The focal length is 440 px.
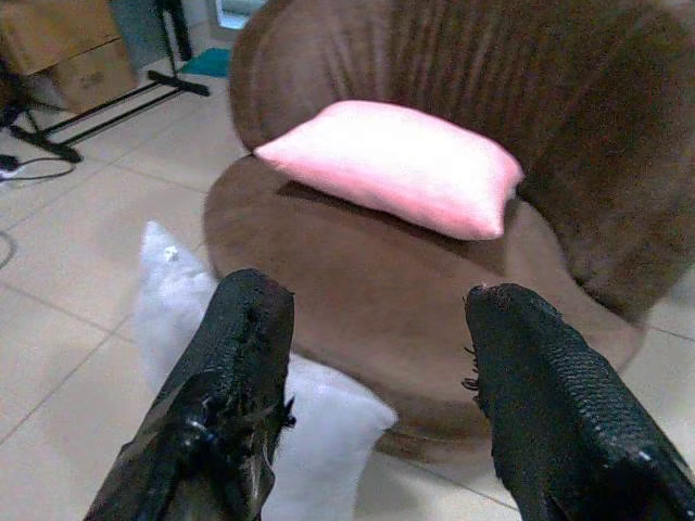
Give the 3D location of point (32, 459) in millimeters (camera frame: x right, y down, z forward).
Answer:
(-610, 387, 844)

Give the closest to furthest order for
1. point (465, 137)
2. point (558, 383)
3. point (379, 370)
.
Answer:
1. point (558, 383)
2. point (379, 370)
3. point (465, 137)

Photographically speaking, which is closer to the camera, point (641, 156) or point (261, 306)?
point (261, 306)

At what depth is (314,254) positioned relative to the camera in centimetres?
67.6

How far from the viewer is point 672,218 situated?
550 mm

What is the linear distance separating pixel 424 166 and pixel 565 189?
264 millimetres

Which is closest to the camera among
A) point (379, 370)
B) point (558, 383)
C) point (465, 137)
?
point (558, 383)

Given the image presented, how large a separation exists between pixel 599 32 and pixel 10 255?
1.491 metres

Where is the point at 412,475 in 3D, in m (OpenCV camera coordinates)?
(0.120, 0.416, 0.838)

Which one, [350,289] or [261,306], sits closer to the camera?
[261,306]

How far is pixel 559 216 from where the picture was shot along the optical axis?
0.755m

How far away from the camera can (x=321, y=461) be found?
1.716 feet

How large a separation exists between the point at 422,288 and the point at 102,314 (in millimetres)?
861

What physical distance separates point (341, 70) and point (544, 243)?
1.676ft

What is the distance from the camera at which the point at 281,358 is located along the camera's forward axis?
83 millimetres

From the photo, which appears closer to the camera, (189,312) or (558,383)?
(558,383)

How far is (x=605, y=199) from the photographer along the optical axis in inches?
25.32

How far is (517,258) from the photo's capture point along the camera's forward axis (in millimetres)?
705

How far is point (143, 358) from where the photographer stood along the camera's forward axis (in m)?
0.733

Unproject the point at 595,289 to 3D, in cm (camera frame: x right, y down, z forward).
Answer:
(37.1, 4.7, 66.0)

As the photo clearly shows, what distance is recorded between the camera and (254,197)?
2.596 feet

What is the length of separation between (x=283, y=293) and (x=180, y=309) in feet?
1.934

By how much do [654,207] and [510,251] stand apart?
0.678ft
